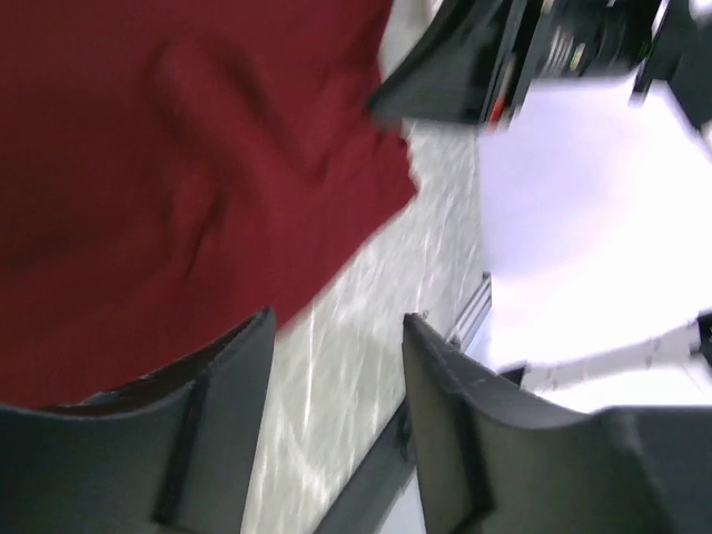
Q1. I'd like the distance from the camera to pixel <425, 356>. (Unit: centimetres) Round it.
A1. 10

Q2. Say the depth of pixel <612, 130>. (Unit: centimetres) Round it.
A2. 62

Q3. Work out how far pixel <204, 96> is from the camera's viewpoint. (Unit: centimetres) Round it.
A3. 22

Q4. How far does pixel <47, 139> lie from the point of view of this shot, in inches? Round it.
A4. 7

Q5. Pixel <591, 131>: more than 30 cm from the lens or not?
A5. Yep.

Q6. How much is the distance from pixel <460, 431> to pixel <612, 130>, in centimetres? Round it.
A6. 69

